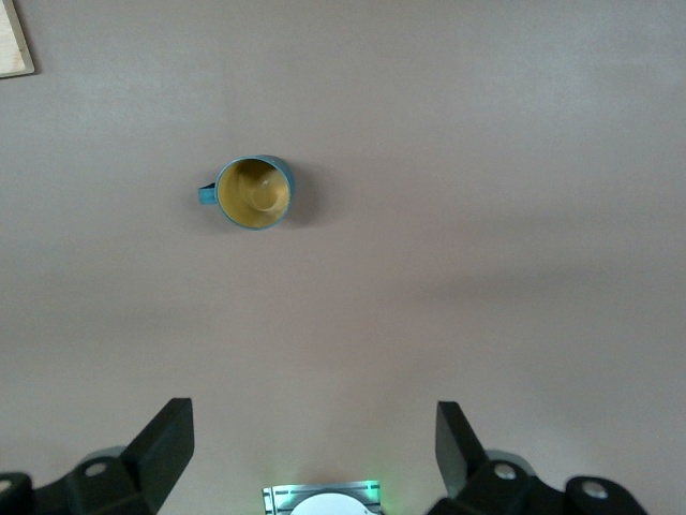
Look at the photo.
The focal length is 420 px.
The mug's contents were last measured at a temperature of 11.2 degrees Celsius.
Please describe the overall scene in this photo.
The photo looks down on a plain, pale greyish surface with a blue mug, yellow inside, standing left of centre. Two black gripper fingers reach in from the bottom corners, with a pale round-topped device lit by a green glow between them. The corner of a light wooden object is visible at the upper left.
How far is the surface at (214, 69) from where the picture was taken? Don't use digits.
Fifty centimetres.
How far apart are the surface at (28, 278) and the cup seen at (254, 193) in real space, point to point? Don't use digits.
Thirty-four centimetres.
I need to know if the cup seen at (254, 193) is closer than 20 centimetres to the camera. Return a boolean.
False
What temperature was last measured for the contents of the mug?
The contents of the mug were last measured at 11.2 degrees Celsius.
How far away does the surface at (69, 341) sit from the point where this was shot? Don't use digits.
Sixty centimetres.
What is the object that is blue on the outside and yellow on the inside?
A mug with a handle.
